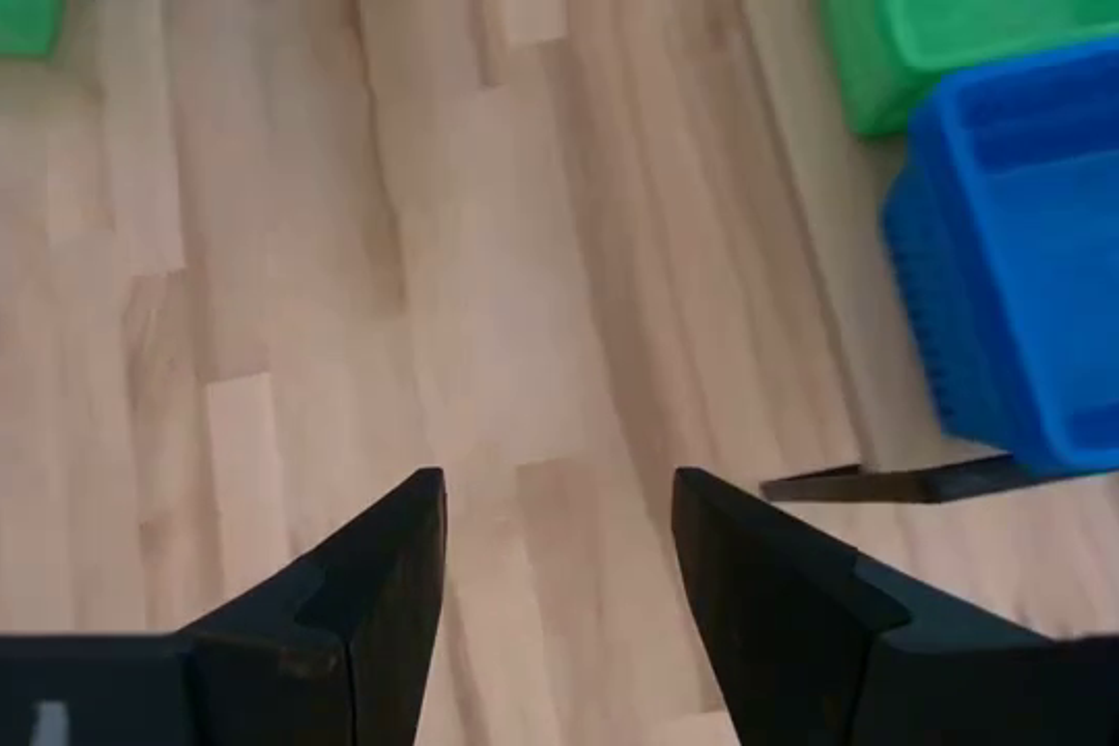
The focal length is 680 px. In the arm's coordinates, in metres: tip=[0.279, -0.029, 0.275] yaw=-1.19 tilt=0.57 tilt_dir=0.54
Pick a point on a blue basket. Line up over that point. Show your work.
Blue basket: at (1028, 216)
Going straight down, the gripper lands at: (574, 511)
Offset right in the picture ≈ 0.161 m
Offset up in the picture ≈ 0.099 m
Picture right, in the arm's axes = (cos(yaw), sin(yaw)) = (cos(-1.19), sin(-1.19)) = (0.372, -0.928)
Picture up, in the arm's axes = (-sin(yaw), cos(yaw)) = (0.928, 0.372)
Move = offset right × picture right + offset up × picture up = 0.161 × (0.372, -0.928) + 0.099 × (0.928, 0.372) = (0.152, -0.113) m
Target = tip + move = (0.279, -0.029) + (0.152, -0.113) = (0.431, -0.142) m
Length of the move = √(0.152² + (-0.113)²) = 0.189 m
Lined up already (within 0.02 m)? 0.189 ≥ 0.02, so no
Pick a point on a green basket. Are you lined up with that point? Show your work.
Green basket: at (904, 40)
Going straight down, the gripper lands at: (574, 511)
Offset right in the picture ≈ 0.101 m
Offset up in the picture ≈ 0.135 m
Picture right, in the arm's axes = (cos(yaw), sin(yaw)) = (cos(-1.19), sin(-1.19)) = (0.372, -0.928)
Picture up, in the arm's axes = (-sin(yaw), cos(yaw)) = (0.928, 0.372)
Move = offset right × picture right + offset up × picture up = 0.101 × (0.372, -0.928) + 0.135 × (0.928, 0.372) = (0.163, -0.044) m
Target = tip + move = (0.279, -0.029) + (0.163, -0.044) = (0.442, -0.073) m
Length of the move = √(0.163² + (-0.044)²) = 0.169 m
Lined up (within 0.02 m)? 0.169 ≥ 0.02, so no
